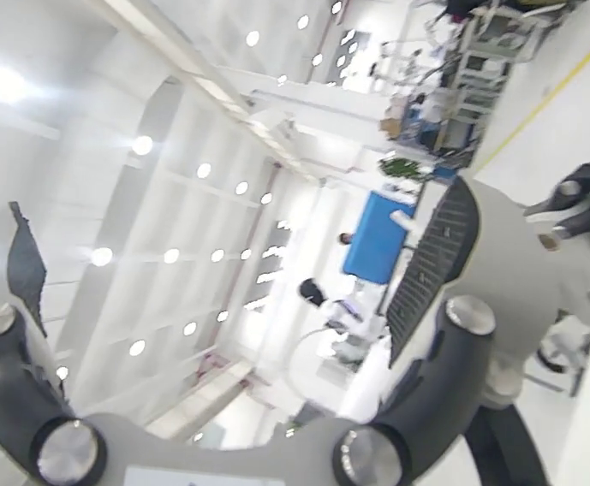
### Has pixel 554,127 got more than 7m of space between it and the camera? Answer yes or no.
no

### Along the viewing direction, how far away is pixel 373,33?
7.98m

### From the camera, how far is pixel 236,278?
8.50m

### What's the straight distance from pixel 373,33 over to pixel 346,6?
0.92m

